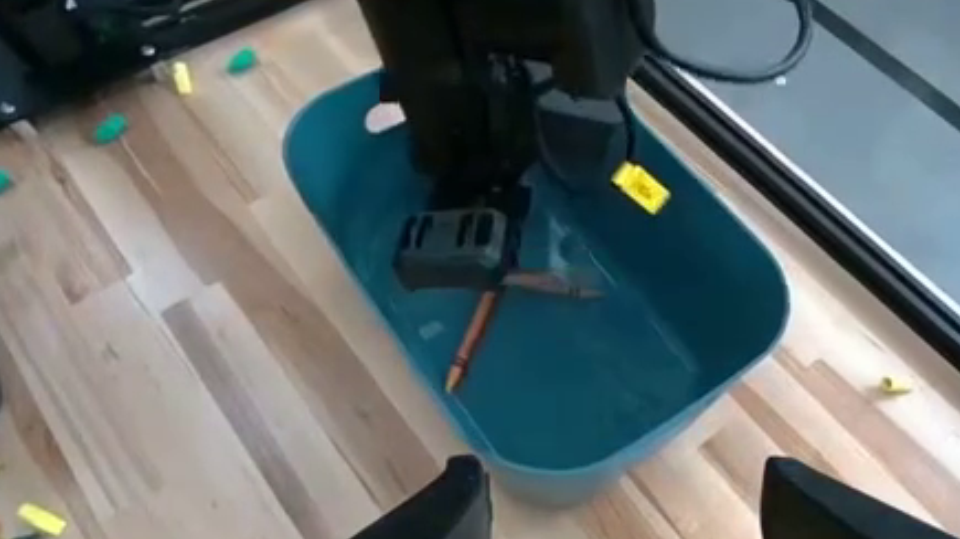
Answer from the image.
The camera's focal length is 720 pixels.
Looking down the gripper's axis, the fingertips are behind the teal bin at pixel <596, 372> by 347 millimetres.
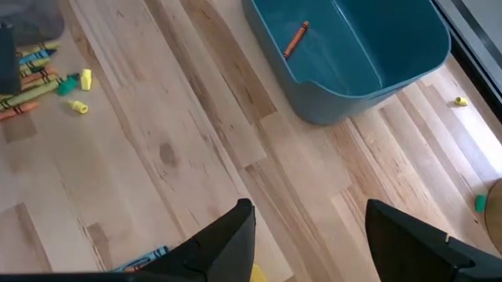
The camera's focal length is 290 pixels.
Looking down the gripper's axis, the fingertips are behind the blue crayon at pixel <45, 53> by 288 millimetres.
